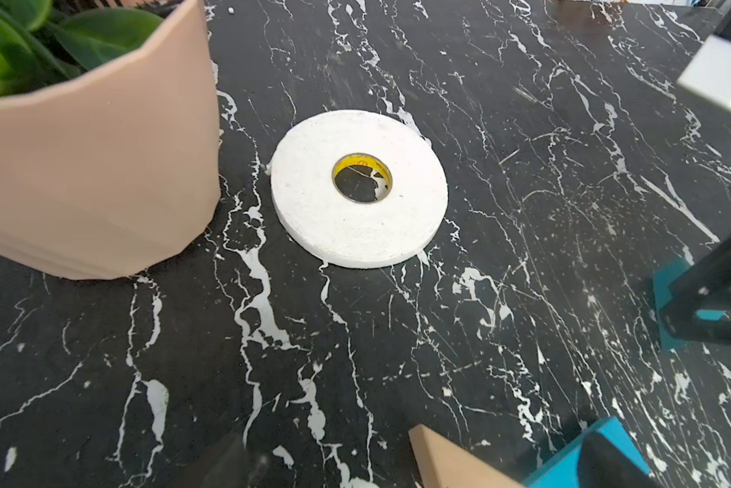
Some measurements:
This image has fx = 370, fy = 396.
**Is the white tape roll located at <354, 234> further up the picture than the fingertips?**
yes

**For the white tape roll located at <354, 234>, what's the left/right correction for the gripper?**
38 mm left

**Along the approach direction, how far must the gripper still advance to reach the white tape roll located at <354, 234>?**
148 mm

